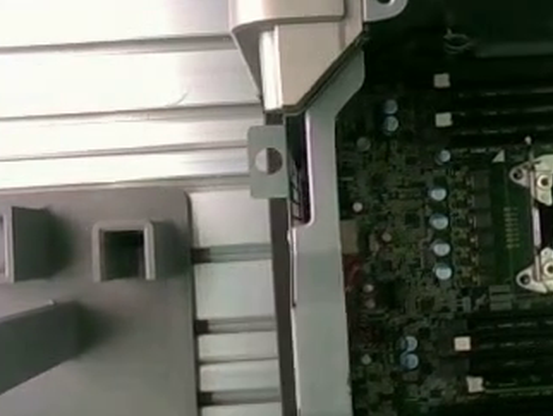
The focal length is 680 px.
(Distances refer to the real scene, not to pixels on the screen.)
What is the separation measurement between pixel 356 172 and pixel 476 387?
126mm

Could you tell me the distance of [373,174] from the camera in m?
0.360

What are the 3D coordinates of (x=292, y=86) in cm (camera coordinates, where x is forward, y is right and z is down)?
(21.7, 0.5, -3.8)

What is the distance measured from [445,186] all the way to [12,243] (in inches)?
8.70

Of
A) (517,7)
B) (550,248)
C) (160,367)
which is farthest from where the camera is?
(160,367)

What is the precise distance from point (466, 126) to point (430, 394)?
0.143 metres

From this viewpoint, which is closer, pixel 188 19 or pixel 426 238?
pixel 426 238

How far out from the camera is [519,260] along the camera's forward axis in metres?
0.353

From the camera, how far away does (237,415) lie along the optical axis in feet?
1.247

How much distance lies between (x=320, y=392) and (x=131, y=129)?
8.92 inches

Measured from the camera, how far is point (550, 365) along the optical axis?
349 mm

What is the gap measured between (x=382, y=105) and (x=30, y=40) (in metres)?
0.202

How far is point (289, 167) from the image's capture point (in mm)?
229

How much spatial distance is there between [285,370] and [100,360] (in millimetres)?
103

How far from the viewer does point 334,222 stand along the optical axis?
0.741ft

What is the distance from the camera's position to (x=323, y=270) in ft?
0.717

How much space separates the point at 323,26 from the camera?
0.215m

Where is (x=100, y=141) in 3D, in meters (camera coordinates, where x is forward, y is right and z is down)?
(0.390, -0.098, -0.037)

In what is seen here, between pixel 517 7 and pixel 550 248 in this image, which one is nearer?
pixel 517 7

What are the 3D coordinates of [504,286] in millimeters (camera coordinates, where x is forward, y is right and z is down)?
(353, 121, 42)

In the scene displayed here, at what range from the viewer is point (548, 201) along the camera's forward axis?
1.154 feet

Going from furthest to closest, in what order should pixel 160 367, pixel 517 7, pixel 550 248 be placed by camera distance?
pixel 160 367, pixel 550 248, pixel 517 7

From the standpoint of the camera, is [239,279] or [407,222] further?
[239,279]
